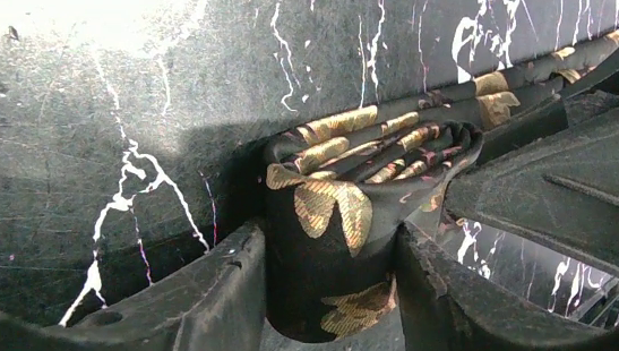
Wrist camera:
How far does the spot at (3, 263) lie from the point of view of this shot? 4.3 inches
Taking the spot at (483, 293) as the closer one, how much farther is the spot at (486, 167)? 2.8 inches
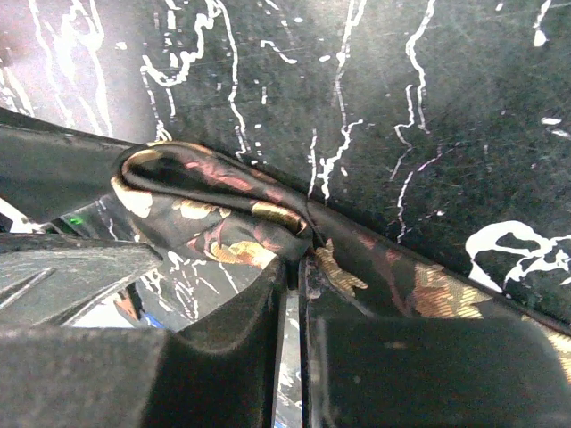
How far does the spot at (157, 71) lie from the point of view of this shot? 6.3 inches
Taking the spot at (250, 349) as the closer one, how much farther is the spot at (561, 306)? 1.3 inches
